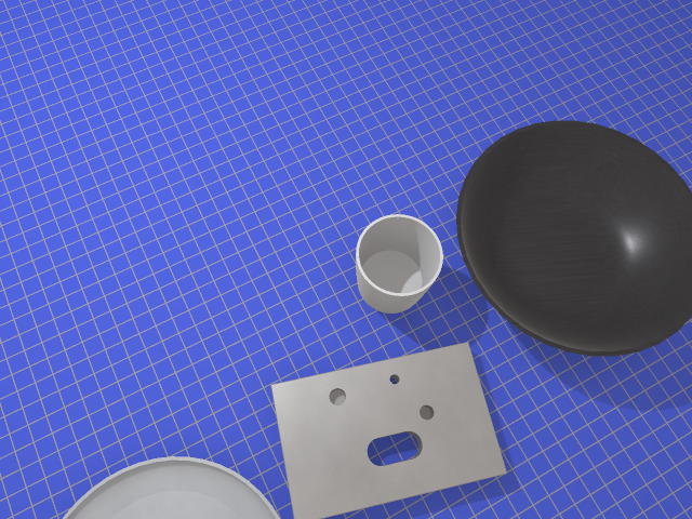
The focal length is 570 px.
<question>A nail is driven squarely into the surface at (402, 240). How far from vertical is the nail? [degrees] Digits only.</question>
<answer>86</answer>
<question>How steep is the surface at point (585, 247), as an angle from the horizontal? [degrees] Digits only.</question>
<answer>0</answer>
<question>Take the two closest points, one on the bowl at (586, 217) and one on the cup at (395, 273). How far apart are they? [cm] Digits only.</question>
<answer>1.3</answer>
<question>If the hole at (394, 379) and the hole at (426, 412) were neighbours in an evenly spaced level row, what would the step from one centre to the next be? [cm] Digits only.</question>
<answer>2.9</answer>
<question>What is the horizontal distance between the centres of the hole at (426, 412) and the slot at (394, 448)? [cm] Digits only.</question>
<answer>3.0</answer>
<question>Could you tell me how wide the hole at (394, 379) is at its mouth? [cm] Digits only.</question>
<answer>0.6</answer>
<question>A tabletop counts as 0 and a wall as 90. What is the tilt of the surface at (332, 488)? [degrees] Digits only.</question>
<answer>0</answer>
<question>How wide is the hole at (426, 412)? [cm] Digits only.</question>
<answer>0.9</answer>
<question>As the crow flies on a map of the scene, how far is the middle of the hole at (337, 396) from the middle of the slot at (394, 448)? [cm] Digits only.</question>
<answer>4.7</answer>
